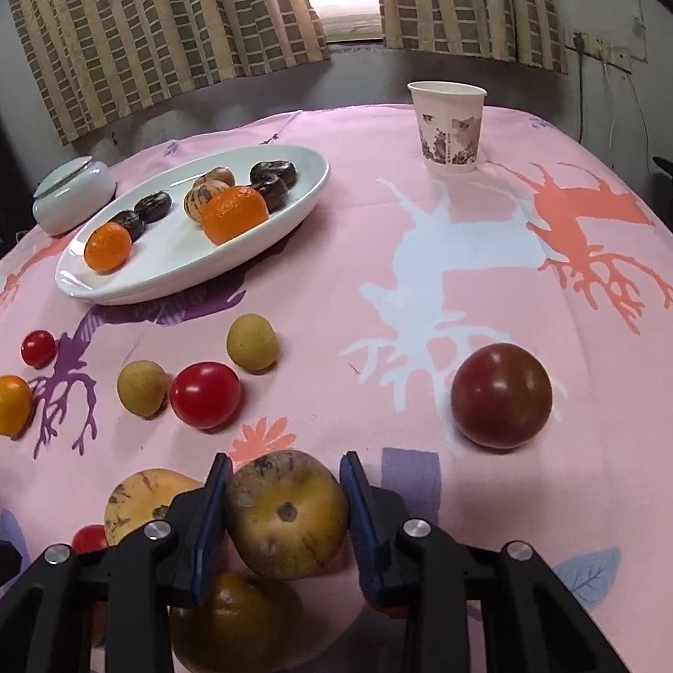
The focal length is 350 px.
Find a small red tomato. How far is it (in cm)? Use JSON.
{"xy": [40, 347], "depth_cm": 22.1}
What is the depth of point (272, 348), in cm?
16.9
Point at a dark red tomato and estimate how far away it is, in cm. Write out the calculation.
Pixel: (205, 394)
Endpoints: (169, 396), (240, 396)
Size in pixels = 240 - 169 = 71 px
Physical size ≈ 3.2 cm
Depth = focal length × physical size / size in pixels = 350 × 3.2 / 71 = 15.8 cm
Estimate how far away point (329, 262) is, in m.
0.215
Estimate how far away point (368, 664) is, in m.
0.087
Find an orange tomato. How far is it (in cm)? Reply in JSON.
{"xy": [234, 210], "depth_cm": 21.1}
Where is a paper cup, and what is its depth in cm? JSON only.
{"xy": [451, 109], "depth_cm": 20.8}
